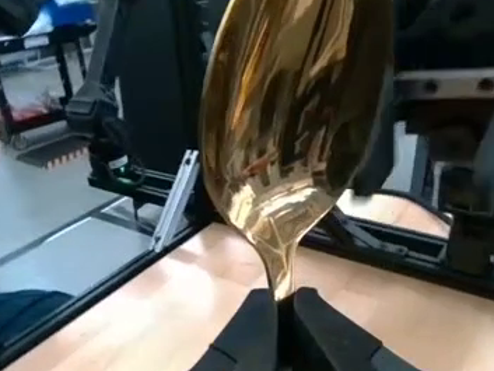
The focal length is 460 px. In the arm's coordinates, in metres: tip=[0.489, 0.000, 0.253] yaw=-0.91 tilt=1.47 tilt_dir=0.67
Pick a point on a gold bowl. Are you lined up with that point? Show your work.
Gold bowl: at (300, 101)
Spot straight below the gripper: (279, 316)
Error right in the image ~ 0.004 m
Error up in the image ~ 0.006 m
Image right, in the arm's axes = (cos(yaw), sin(yaw)) = (cos(-0.91), sin(-0.91)) = (0.614, -0.790)
Image up, in the arm's axes = (-sin(yaw), cos(yaw)) = (0.790, 0.614)
Move = error right * image right + error up * image up = 0.004 * (0.614, -0.790) + 0.006 * (0.790, 0.614) = (0.007, 0.001) m
New position = tip + move = (0.489, 0.000) + (0.007, 0.001) = (0.496, 0.001) m
Length of the move = sqrt(0.007**2 + 0.001**2) = 0.007 m
Lined up (within 0.02 m)? 0.007 < 0.02, so yes
